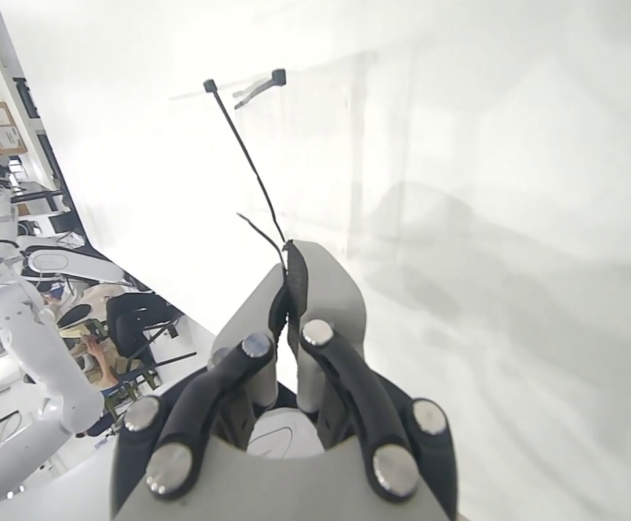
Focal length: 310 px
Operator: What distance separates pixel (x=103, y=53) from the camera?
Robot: Measured from the camera, pixel (x=103, y=53) is 28.7 centimetres away.
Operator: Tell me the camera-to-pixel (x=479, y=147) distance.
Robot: From the lens, pixel (x=479, y=147) is about 11.2 centimetres away.
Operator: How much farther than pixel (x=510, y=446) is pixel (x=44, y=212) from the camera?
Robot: The distance from the camera to pixel (x=44, y=212) exceeds that to pixel (x=510, y=446) by 252.1 centimetres.
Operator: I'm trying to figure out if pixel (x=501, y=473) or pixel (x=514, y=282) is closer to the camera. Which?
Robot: Pixel (x=501, y=473) and pixel (x=514, y=282) differ in depth, and the closer of them is pixel (x=514, y=282).
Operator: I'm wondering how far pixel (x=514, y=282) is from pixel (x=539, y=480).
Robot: The distance from pixel (x=539, y=480) to pixel (x=514, y=282) is 9.7 centimetres.
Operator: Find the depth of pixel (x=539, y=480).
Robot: The z-distance from the camera to pixel (x=539, y=480) is 13.9 centimetres.
